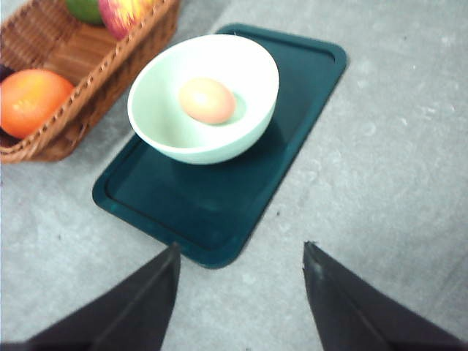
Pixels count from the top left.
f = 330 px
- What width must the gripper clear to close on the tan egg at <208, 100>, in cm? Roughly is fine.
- 6 centimeters.
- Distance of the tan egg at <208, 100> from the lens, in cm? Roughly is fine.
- 30 centimeters.
